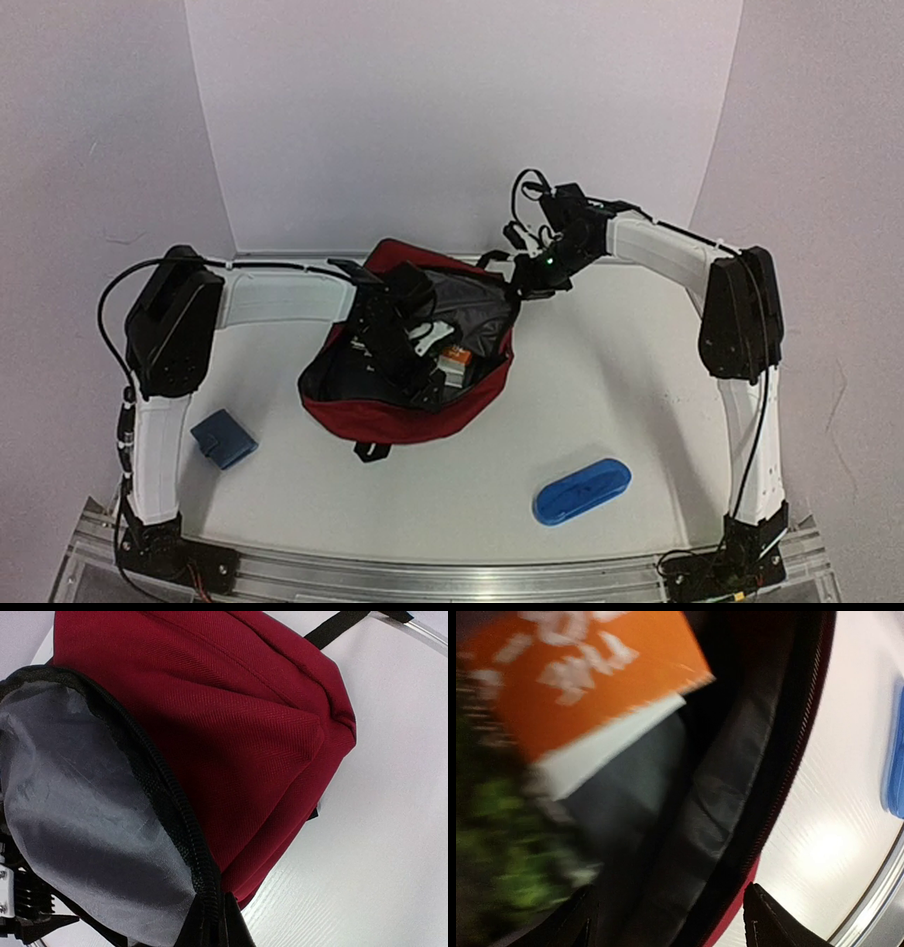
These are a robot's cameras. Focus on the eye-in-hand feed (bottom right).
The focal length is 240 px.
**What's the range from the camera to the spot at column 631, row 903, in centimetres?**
13.0

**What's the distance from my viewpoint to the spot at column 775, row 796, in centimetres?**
8.3

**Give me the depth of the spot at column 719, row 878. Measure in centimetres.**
9.5

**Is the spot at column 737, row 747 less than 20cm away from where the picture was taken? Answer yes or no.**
Yes

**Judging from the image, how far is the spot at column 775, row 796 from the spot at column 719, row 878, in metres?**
0.043

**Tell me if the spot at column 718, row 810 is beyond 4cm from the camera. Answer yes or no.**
Yes

